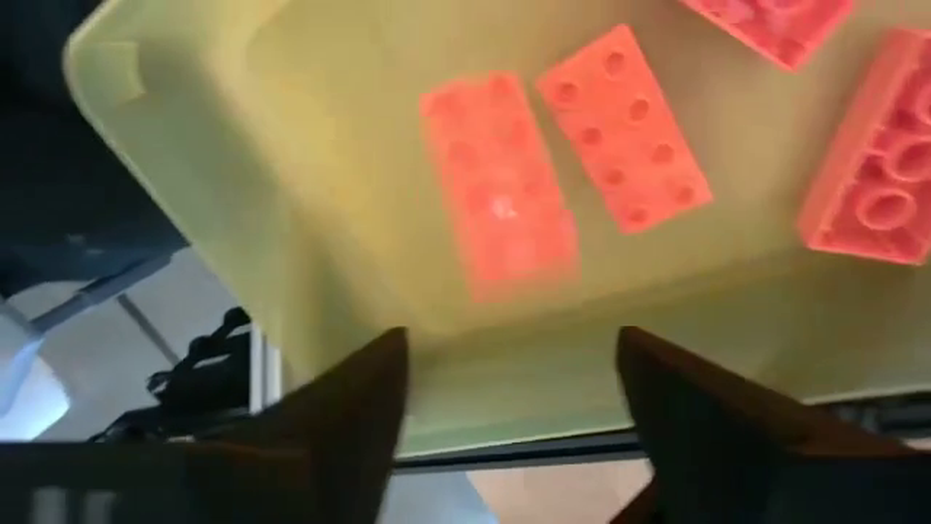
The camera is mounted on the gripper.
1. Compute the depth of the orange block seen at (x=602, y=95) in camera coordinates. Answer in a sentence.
The distance from the camera to the orange block seen at (x=602, y=95) comes out to 154 millimetres.
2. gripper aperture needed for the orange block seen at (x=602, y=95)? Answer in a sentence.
The orange block seen at (x=602, y=95) is roughly 32 millimetres across.
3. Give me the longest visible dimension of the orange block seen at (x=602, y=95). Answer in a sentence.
End to end, the orange block seen at (x=602, y=95) spans about 64 millimetres.
